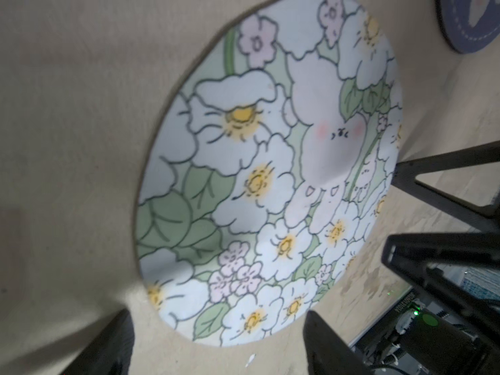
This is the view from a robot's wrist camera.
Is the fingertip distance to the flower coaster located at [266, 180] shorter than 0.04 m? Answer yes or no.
No
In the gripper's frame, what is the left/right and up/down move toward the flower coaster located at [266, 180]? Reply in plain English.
Aligning the claw with the flower coaster located at [266, 180] in the gripper's own frame takes 17 mm to the right and 48 mm up.
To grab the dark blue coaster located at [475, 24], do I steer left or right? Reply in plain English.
With respect to the fingers, the dark blue coaster located at [475, 24] is located on the right.
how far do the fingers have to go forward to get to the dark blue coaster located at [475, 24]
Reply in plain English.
The dark blue coaster located at [475, 24] lies ahead of the gripper tips, along the gripper axis, by 106 mm.
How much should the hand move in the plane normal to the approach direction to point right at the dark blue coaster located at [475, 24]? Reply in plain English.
To line the gripper up with the dark blue coaster located at [475, 24] in its own frame, it should move 153 mm to the right and 114 mm up.
